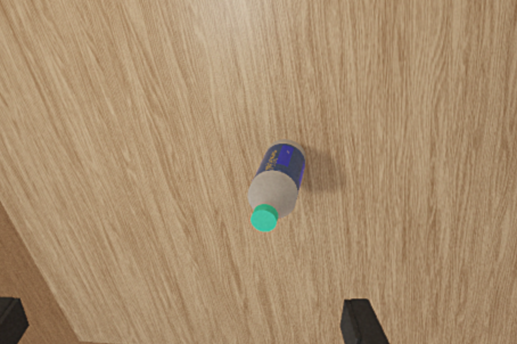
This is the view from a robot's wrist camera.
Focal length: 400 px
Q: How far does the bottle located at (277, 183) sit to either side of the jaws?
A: Probably 56 millimetres to the right.
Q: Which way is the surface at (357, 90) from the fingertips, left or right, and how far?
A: It comes to 163 millimetres to the right.
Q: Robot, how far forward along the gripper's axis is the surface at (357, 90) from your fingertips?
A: Looks like 411 millimetres.
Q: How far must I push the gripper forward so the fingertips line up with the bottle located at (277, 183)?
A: About 318 millimetres, forward only.
